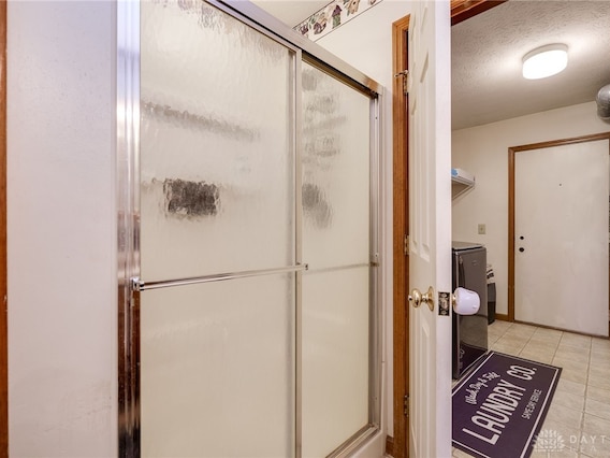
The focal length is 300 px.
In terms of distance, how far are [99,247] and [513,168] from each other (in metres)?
4.30

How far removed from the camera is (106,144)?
733 mm

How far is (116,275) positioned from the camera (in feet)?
2.45

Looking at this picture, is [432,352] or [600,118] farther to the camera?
[600,118]

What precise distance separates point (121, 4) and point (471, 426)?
258 centimetres

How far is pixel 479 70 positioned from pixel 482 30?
21.7 inches

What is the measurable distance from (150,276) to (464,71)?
2938mm

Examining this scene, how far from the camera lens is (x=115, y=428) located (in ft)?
2.46

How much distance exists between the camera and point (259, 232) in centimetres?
112

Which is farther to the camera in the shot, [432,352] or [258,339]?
[258,339]

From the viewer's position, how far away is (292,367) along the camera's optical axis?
1.24 metres

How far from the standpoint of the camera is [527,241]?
3.61 meters

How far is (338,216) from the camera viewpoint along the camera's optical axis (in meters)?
1.49

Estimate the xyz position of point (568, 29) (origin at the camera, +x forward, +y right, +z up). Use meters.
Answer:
(2.10, 1.84, 1.39)

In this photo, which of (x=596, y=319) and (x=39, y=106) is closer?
(x=39, y=106)

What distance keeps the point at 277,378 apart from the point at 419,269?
70 centimetres

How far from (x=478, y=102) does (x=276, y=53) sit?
2937 millimetres

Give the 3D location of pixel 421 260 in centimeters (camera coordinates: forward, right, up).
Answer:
(112, 43, -12)

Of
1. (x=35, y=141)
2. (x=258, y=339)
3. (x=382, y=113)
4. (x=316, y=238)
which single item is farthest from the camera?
(x=382, y=113)

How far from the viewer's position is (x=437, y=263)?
85cm

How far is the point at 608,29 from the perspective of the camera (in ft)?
6.68

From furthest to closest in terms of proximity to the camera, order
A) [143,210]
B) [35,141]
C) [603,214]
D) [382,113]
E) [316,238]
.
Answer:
1. [603,214]
2. [382,113]
3. [316,238]
4. [143,210]
5. [35,141]

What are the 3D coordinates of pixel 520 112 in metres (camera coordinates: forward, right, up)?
(3.49, 2.49, 1.35)
